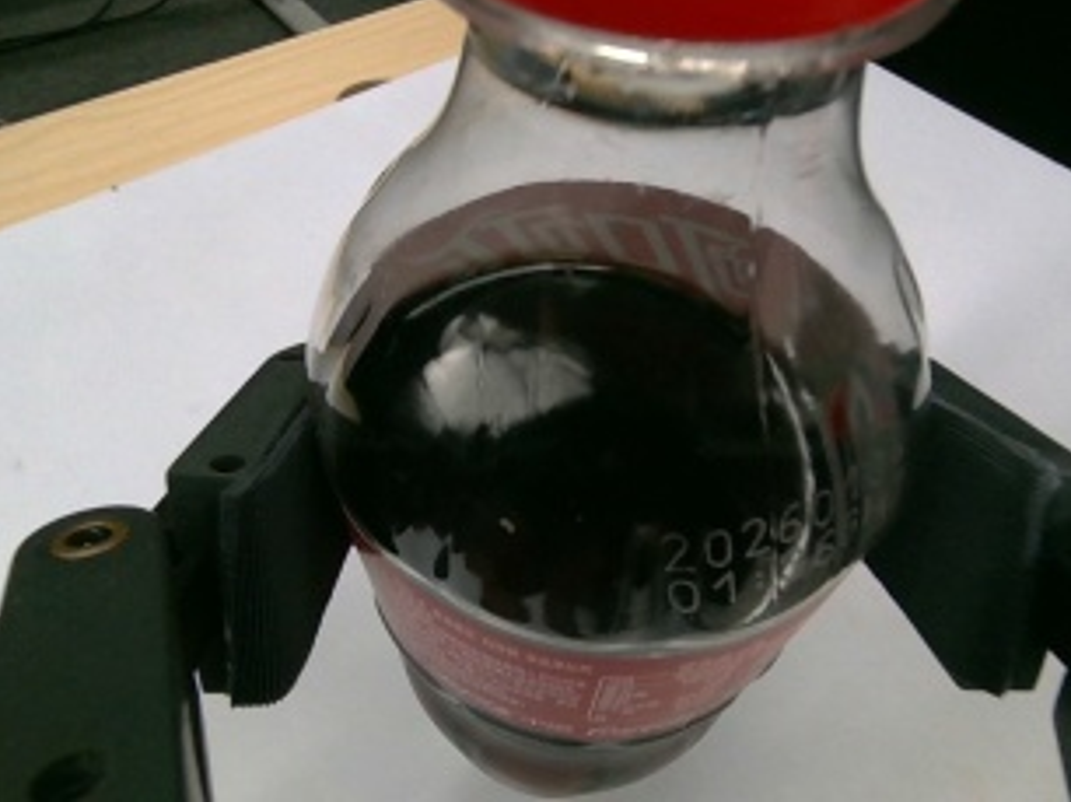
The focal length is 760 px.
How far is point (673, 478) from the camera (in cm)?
6.6
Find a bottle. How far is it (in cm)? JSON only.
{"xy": [617, 341], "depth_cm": 6.4}
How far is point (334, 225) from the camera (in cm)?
31.5
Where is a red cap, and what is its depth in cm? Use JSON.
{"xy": [684, 1], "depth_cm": 4.7}
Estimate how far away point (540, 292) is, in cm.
6.5
